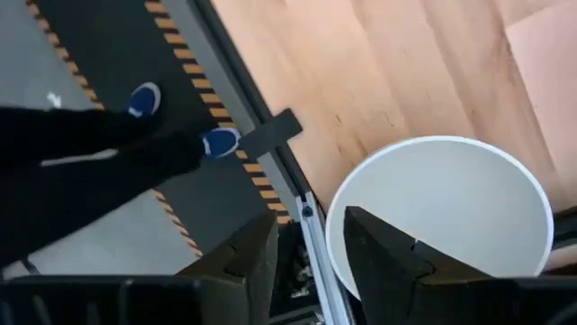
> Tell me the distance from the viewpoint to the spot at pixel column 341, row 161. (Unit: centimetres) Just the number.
27.4
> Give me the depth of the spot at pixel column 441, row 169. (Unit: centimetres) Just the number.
24.0
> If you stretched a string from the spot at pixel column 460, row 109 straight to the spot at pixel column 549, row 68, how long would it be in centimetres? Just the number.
6.7
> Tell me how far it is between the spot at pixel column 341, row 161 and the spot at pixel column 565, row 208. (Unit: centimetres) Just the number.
19.5
